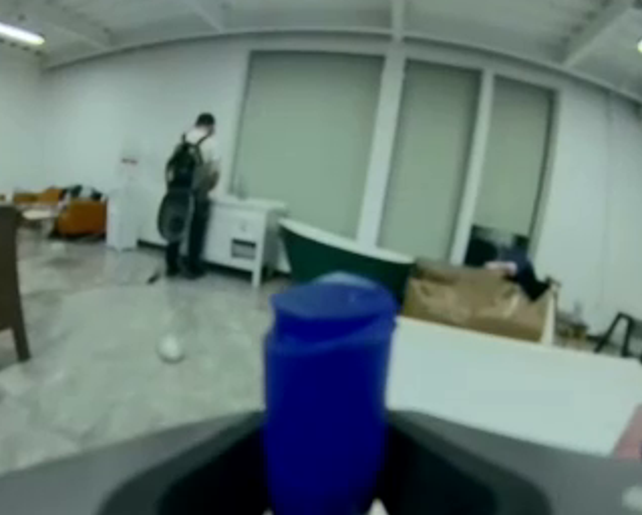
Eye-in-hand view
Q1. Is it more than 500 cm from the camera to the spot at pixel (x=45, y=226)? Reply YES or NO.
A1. NO.

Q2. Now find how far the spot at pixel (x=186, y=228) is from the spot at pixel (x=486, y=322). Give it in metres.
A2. It comes to 2.360 m.

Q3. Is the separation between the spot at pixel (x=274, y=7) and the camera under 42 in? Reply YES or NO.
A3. NO.

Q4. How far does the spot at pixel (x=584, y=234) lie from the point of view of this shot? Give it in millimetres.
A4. 2568 mm.

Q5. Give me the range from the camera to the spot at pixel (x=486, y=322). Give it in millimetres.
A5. That's 1507 mm.

